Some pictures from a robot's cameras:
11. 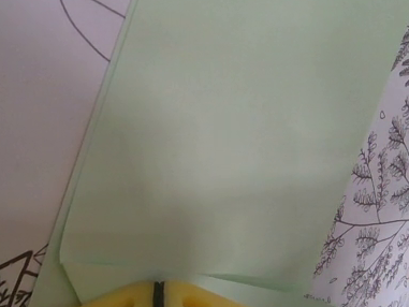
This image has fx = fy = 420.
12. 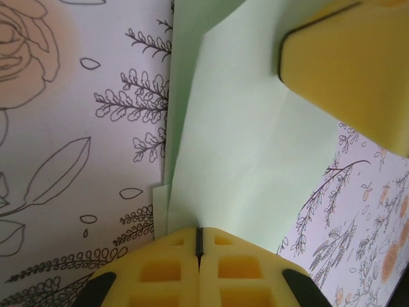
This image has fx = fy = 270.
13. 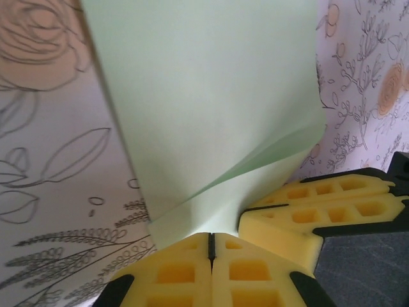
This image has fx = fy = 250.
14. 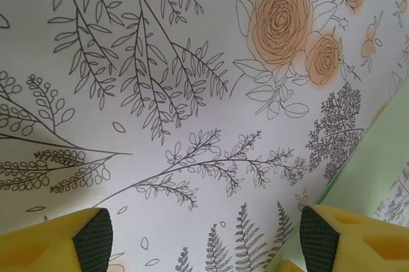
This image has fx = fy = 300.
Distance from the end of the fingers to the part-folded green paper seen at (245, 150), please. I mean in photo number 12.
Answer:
The Euclidean distance from the gripper fingertips to the part-folded green paper seen at (245, 150) is 0.036 m.
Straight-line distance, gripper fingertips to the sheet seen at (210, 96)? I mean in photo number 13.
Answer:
The sheet seen at (210, 96) sits 0.055 m from the gripper's fingertips.
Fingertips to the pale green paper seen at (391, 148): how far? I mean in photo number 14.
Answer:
Straight-line range from the fingertips to the pale green paper seen at (391, 148): 0.220 m.
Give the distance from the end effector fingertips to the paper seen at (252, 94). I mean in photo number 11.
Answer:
The Euclidean distance from the gripper fingertips to the paper seen at (252, 94) is 0.052 m.
